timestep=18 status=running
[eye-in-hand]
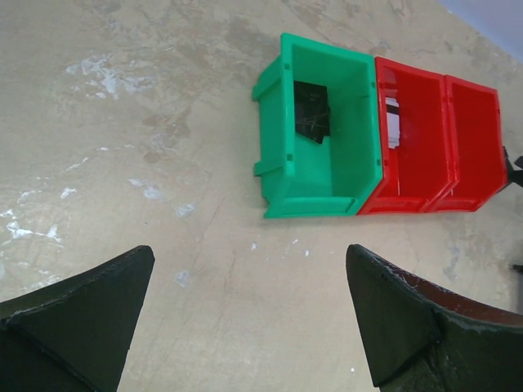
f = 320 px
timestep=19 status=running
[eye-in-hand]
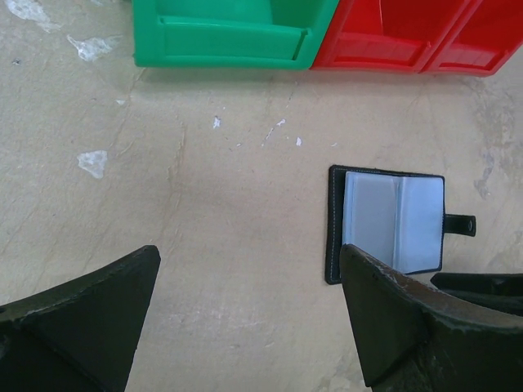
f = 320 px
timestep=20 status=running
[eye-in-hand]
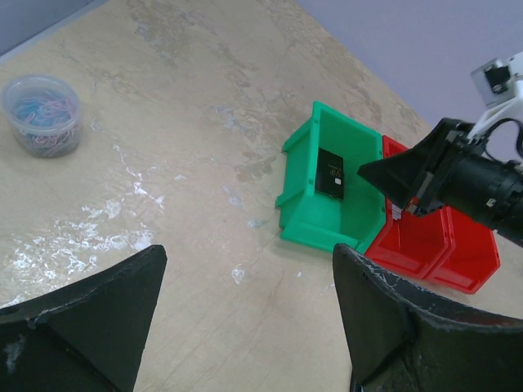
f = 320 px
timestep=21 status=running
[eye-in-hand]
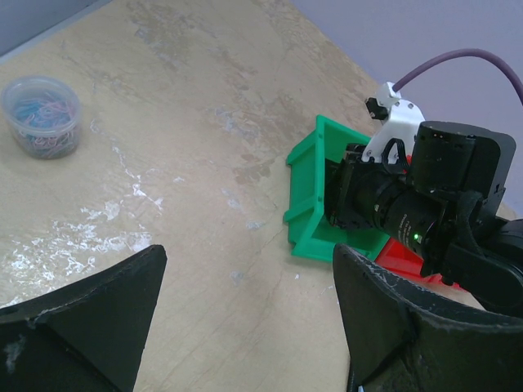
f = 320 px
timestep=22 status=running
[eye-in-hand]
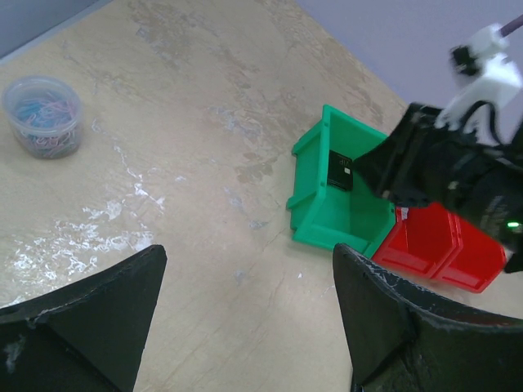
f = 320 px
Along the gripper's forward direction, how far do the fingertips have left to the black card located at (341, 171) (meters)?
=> It's 0.282 m.
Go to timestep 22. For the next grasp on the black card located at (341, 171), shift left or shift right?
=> Easy: right.
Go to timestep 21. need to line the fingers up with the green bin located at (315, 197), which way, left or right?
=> Right for the green bin located at (315, 197).
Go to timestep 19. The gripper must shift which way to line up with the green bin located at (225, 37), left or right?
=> Left, no doubt.
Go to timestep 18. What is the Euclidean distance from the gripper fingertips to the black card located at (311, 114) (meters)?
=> Around 0.285 m to the black card located at (311, 114).
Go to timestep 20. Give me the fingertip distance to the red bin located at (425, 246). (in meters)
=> 0.401 m in a straight line.
